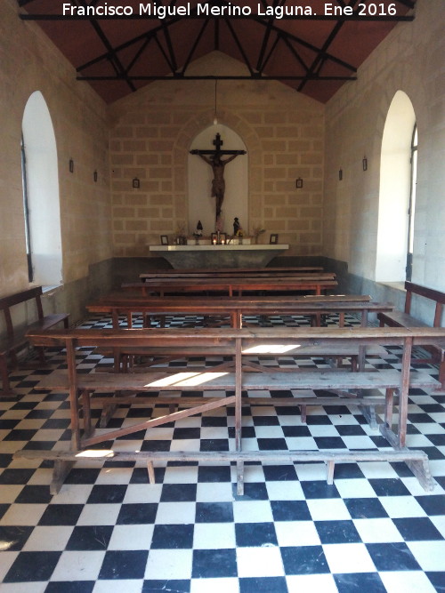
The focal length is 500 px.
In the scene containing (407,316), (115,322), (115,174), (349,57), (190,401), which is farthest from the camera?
(115,174)

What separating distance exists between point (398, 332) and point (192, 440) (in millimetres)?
1577

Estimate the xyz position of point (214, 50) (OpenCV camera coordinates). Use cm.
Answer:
(-17, -484, 977)

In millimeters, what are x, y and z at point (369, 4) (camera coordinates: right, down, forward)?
(1685, -3349, 5695)

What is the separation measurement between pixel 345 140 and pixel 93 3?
180 inches

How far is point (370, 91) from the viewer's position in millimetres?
7105

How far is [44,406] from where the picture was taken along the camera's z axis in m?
4.12

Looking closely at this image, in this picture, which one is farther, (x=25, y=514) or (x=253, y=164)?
(x=253, y=164)

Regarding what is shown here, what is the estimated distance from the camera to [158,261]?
10.3 metres

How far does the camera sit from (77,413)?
3031 millimetres

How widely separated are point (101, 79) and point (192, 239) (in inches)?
128

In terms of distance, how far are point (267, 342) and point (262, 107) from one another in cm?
791

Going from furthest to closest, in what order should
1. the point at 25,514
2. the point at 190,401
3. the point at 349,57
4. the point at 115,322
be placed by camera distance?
the point at 349,57 → the point at 115,322 → the point at 190,401 → the point at 25,514

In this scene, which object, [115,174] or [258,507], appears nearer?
[258,507]

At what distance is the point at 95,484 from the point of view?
2.92m

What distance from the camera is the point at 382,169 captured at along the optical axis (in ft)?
22.3

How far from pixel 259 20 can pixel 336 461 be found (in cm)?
639

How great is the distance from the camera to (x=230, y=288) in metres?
5.96

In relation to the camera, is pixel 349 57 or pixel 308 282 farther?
pixel 349 57

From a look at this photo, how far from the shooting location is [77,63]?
7277mm

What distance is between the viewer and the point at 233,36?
8.01 meters

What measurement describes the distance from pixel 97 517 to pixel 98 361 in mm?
2850

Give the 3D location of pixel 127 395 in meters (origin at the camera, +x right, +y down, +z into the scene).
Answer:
(-0.82, 0.86, 4.33)
